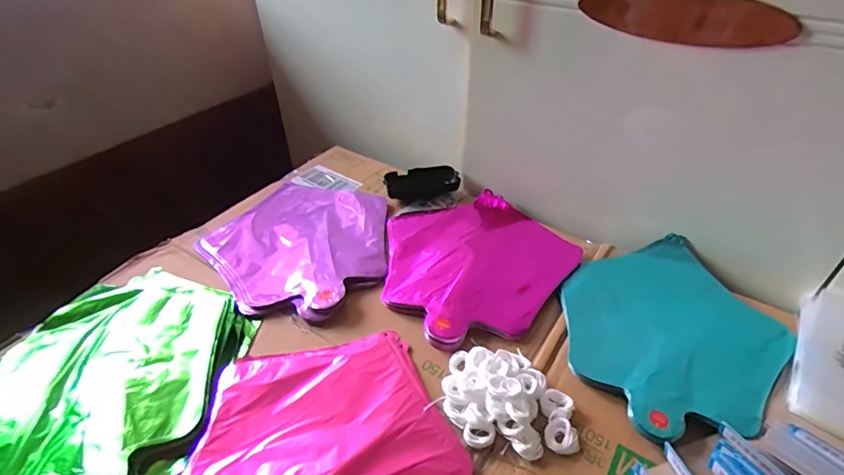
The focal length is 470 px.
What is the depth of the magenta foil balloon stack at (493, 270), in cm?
57.5
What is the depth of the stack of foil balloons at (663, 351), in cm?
49.0
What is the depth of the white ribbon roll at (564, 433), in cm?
40.3
